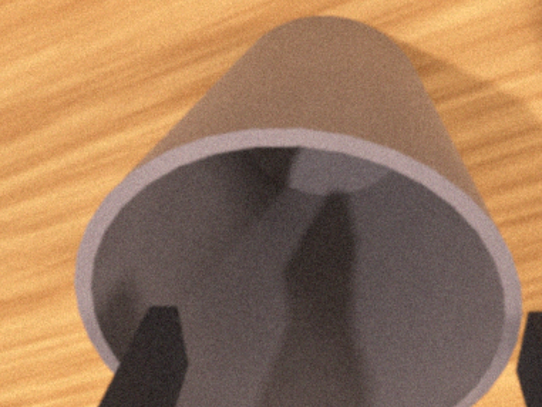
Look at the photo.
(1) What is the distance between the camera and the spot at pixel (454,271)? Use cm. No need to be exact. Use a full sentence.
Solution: Relative to the camera, the spot at pixel (454,271) sits at a depth of 14 centimeters.
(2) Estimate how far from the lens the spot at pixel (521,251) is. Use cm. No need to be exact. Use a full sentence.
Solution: The spot at pixel (521,251) has a depth from the camera of 21 centimeters.
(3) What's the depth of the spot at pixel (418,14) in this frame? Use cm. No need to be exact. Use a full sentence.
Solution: The range from the camera to the spot at pixel (418,14) is 17 centimeters.
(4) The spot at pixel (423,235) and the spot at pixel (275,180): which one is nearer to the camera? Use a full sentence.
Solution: Between the spot at pixel (423,235) and the spot at pixel (275,180), the lens is nearest to the spot at pixel (423,235).
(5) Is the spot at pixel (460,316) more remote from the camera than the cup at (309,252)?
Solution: no
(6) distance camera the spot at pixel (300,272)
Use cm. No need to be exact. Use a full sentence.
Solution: The z-distance from the camera to the spot at pixel (300,272) is 18 centimeters.
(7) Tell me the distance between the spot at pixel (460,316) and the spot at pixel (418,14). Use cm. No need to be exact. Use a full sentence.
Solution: The spot at pixel (460,316) and the spot at pixel (418,14) sit about 8 centimeters from each other.
